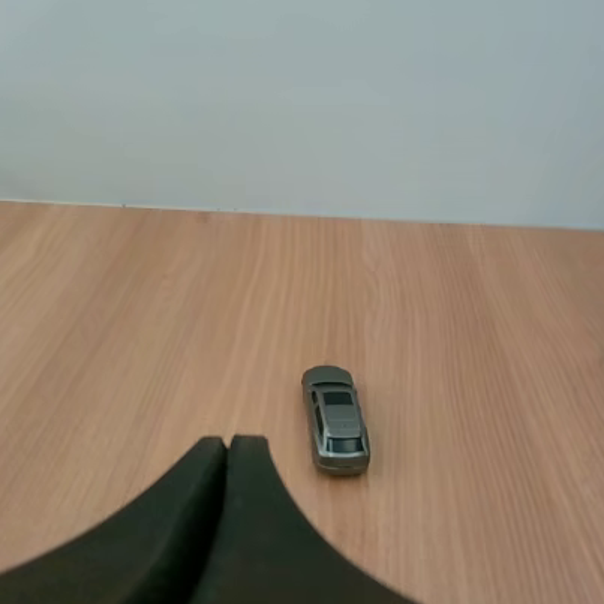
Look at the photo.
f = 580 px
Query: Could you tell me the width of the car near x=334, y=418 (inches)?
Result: roughly 1.0 in
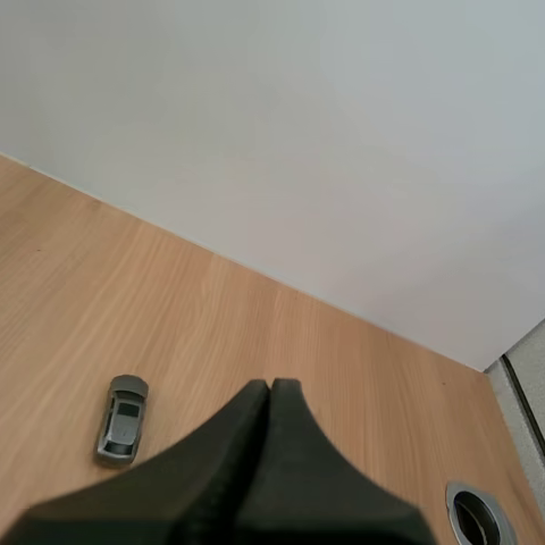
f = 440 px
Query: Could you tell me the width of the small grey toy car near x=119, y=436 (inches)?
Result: roughly 1.0 in
